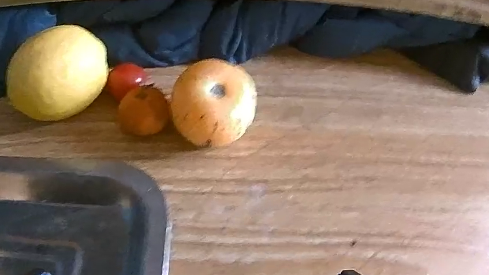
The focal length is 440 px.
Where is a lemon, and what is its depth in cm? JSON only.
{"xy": [56, 73], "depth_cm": 22.7}
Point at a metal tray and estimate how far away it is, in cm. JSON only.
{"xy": [155, 235], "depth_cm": 20.2}
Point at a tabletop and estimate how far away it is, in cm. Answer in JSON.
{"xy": [362, 189], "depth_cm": 23.0}
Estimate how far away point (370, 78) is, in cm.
28.1
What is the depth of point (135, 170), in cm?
22.3
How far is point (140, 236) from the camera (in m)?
0.206
